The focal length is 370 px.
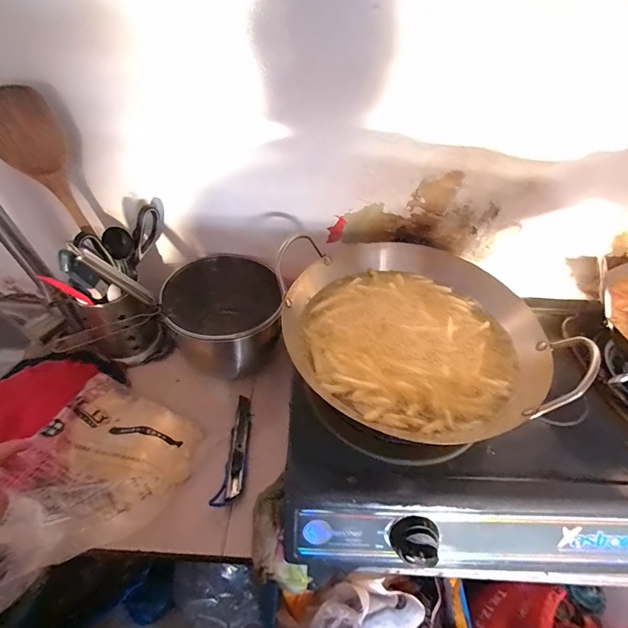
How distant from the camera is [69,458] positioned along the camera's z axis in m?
0.444

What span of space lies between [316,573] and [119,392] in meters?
0.356

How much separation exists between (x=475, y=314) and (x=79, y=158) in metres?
0.597

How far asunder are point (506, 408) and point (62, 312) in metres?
0.655

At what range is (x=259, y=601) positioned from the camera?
82.4cm

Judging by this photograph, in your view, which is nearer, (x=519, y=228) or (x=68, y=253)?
(x=68, y=253)

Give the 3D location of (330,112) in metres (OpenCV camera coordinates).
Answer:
(0.020, -0.249, 0.454)

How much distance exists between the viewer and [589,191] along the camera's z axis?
1.703 feet

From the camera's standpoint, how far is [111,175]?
0.599 m

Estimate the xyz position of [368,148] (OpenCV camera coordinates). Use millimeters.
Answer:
(72, -216, 481)

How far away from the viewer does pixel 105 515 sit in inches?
15.34

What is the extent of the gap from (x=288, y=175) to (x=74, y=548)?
48.0 centimetres

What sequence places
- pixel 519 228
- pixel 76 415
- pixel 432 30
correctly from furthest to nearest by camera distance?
1. pixel 519 228
2. pixel 76 415
3. pixel 432 30

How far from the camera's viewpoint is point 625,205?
529 mm

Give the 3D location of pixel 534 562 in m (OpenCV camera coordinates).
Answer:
(0.255, 0.287, 0.425)

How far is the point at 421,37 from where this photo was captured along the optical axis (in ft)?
1.341

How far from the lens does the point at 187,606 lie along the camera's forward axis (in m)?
0.807

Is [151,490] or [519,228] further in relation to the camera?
[519,228]

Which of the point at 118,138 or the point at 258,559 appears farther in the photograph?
the point at 118,138

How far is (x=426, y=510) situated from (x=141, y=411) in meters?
0.389

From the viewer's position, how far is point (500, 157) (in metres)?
0.483

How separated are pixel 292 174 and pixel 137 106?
280 mm

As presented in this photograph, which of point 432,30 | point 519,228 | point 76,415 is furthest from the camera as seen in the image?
point 519,228
